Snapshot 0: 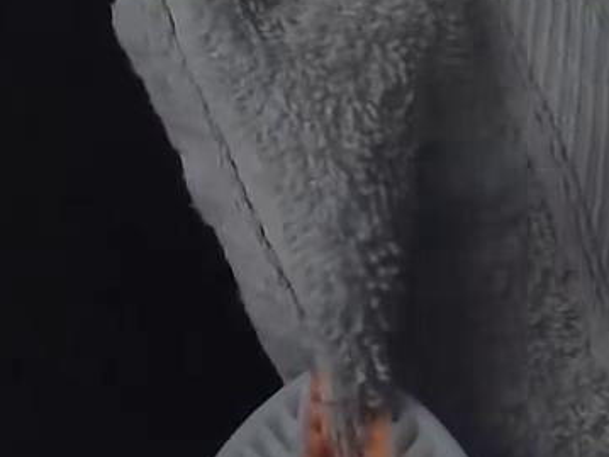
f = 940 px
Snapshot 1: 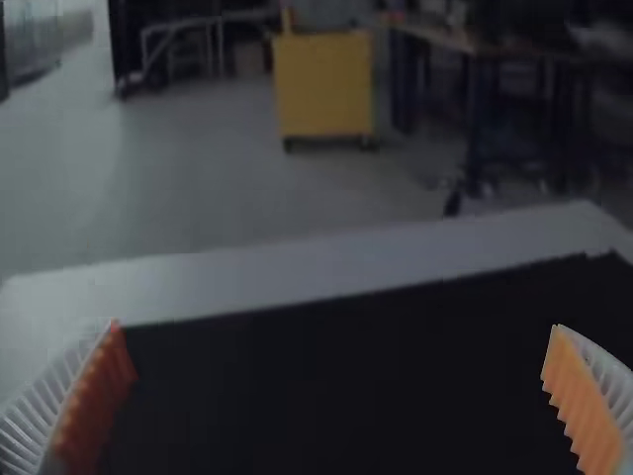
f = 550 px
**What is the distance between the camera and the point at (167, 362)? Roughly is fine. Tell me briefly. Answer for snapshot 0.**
Around 13 centimetres.

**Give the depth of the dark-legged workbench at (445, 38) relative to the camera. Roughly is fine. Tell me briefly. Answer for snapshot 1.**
309 centimetres.

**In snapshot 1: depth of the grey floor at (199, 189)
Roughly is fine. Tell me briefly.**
It's 344 centimetres away.

